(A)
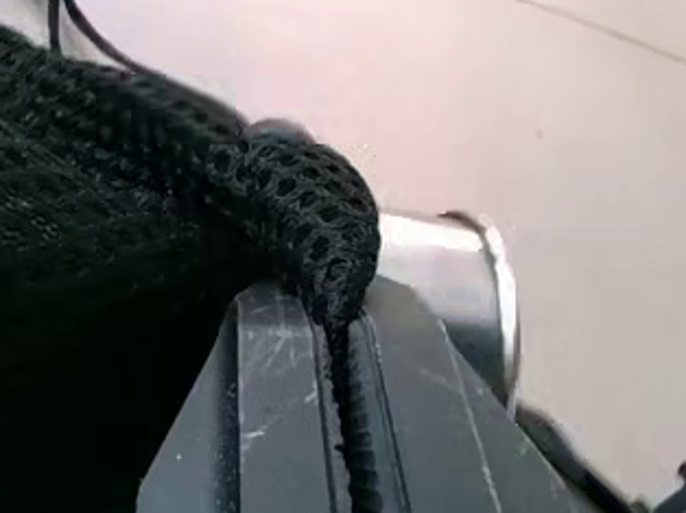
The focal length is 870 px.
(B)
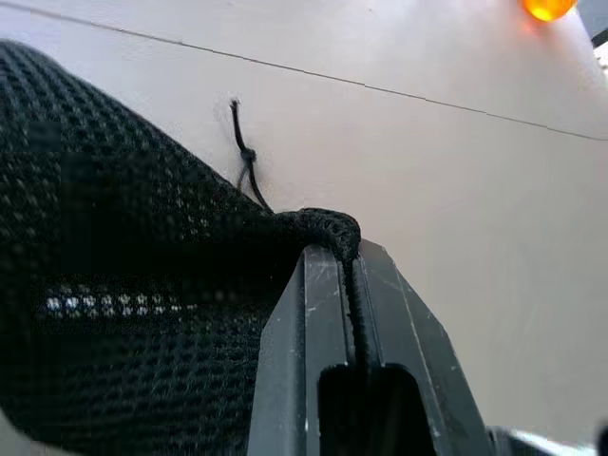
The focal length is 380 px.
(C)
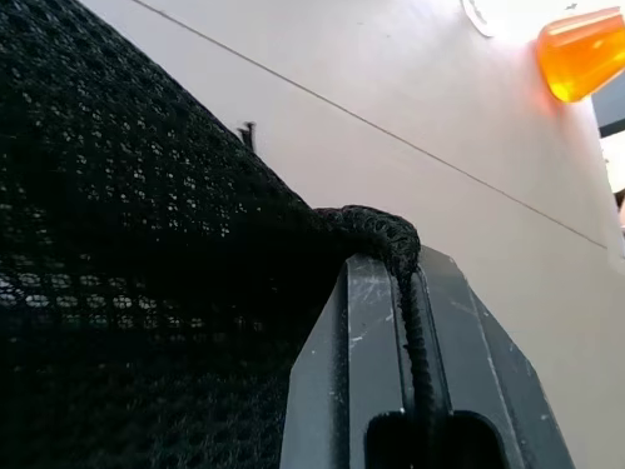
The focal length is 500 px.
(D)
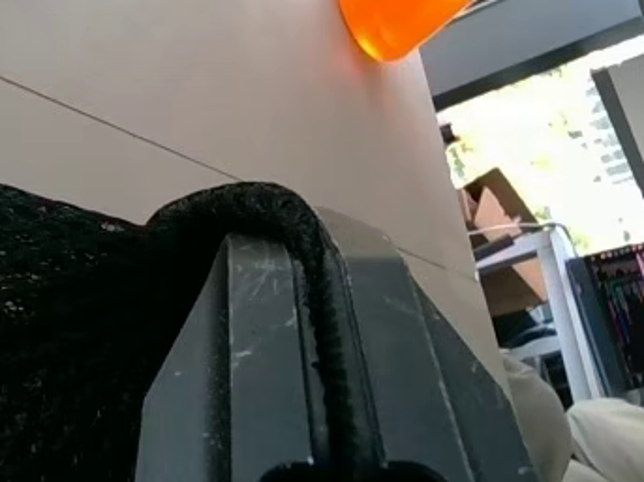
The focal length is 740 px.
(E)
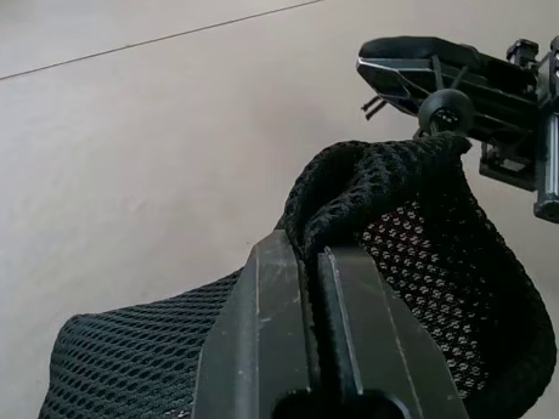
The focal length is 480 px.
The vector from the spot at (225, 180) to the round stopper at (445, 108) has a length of 10.0 cm.
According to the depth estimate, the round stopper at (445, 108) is 18.8 cm from the camera.
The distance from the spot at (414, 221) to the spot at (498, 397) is 4.3 cm.
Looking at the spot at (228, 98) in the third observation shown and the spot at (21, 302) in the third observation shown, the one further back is the spot at (228, 98) in the third observation shown.
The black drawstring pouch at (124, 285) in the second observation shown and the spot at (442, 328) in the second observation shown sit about 7.3 cm from each other.
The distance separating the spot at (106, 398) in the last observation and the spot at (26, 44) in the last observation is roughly 19.4 cm.
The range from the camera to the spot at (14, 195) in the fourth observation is 10.2 cm.
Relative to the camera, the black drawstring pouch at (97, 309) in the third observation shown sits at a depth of 9.5 cm.
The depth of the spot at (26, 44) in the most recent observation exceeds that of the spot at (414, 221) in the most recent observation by 10.9 cm.
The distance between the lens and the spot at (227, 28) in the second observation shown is 21.0 cm.
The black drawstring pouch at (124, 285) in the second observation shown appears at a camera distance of 9.1 cm.
